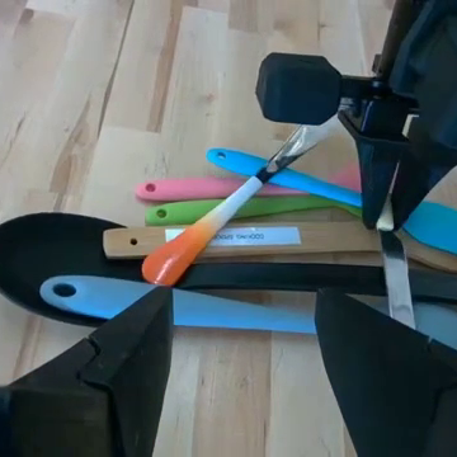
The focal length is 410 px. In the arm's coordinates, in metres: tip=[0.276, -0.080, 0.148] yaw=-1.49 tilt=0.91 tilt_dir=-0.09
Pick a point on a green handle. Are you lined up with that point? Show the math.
Green handle: at (184, 213)
Going straight down, the gripper lands at: (174, 398)
Gap right in the picture ≈ 0.000 m
Gap up in the picture ≈ 0.116 m
Picture right, in the arm's axes = (cos(yaw), sin(yaw)) = (cos(-1.49), sin(-1.49)) = (0.081, -0.997)
Picture up, in the arm's axes = (-sin(yaw), cos(yaw)) = (0.997, 0.081)
Move = gap right · picture right + gap up · picture up = 0.000 · (0.081, -0.997) + 0.116 · (0.997, 0.081) = (0.116, 0.009) m
Goal = tip + move = (0.276, -0.080) + (0.116, 0.009) = (0.392, -0.071) m
Distance to move = √(0.116² + 0.009²) = 0.116 m
Lined up (within 0.02 m)? 0.116 ≥ 0.02, so no
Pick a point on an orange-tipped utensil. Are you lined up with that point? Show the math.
Orange-tipped utensil: at (206, 235)
Going straight down, the gripper lands at: (174, 398)
Gap right in the picture ≈ 0.013 m
Gap up in the picture ≈ 0.095 m
Picture right, in the arm's axes = (cos(yaw), sin(yaw)) = (cos(-1.49), sin(-1.49)) = (0.081, -0.997)
Picture up, in the arm's axes = (-sin(yaw), cos(yaw)) = (0.997, 0.081)
Move = gap right · picture right + gap up · picture up = 0.013 · (0.081, -0.997) + 0.095 · (0.997, 0.081) = (0.096, -0.005) m
Goal = tip + move = (0.276, -0.080) + (0.096, -0.005) = (0.372, -0.085) m
Distance to move = √(0.096² + (-0.005)²) = 0.096 m
Lined up (within 0.02 m)? 0.096 ≥ 0.02, so no
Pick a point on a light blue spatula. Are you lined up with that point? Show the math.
Light blue spatula: at (194, 309)
Going straight down, the gripper lands at: (174, 398)
Gap right in the picture ≈ 0.008 m
Gap up in the picture ≈ 0.048 m
Picture right, in the arm's axes = (cos(yaw), sin(yaw)) = (cos(-1.49), sin(-1.49)) = (0.081, -0.997)
Picture up, in the arm's axes = (-sin(yaw), cos(yaw)) = (0.997, 0.081)
Move = gap right · picture right + gap up · picture up = 0.008 · (0.081, -0.997) + 0.048 · (0.997, 0.081) = (0.049, -0.004) m
Goal = tip + move = (0.276, -0.080) + (0.049, -0.004) = (0.325, -0.084) m
Distance to move = √(0.049² + (-0.004)²) = 0.049 m
Lined up (within 0.02 m)? 0.049 ≥ 0.02, so no
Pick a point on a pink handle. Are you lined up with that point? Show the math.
Pink handle: at (168, 191)
Going straight down, the gripper lands at: (174, 398)
Gap right in the picture ≈ -0.012 m
Gap up in the picture ≈ 0.134 m
Picture right, in the arm's axes = (cos(yaw), sin(yaw)) = (cos(-1.49), sin(-1.49)) = (0.081, -0.997)
Picture up, in the arm's axes = (-sin(yaw), cos(yaw)) = (0.997, 0.081)
Move = gap right · picture right + gap up · picture up = -0.012 · (0.081, -0.997) + 0.134 · (0.997, 0.081) = (0.133, 0.023) m
Goal = tip + move = (0.276, -0.080) + (0.133, 0.023) = (0.409, -0.057) m
Distance to move = √(0.133² + 0.023²) = 0.135 m
Lined up (within 0.02 m)? 0.135 ≥ 0.02, so no
